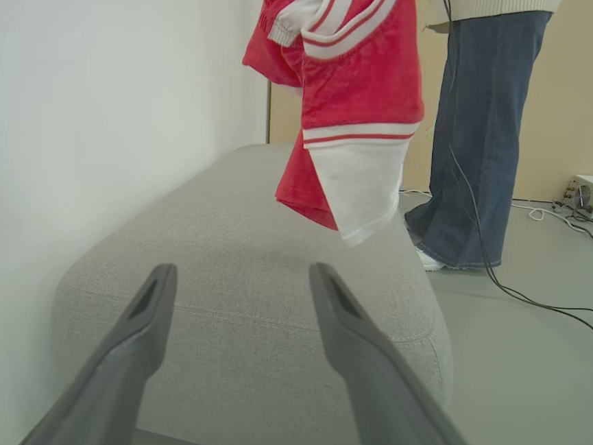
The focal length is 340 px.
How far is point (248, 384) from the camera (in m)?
0.383
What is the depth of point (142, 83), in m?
0.656
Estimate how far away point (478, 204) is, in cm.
87.5
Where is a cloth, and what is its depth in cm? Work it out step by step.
Pixel: (483, 145)
Opposite edges: (435, 126), (518, 143)
Size in pixels = sqrt((518 - 435)^2 + (143 - 126)^2) = 85 px
Real size ≈ 19.8 cm
Depth = focal length * real size / size in pixels = 340 * 19.8 / 85 = 79.2 cm
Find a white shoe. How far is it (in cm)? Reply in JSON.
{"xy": [437, 267], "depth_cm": 103.0}
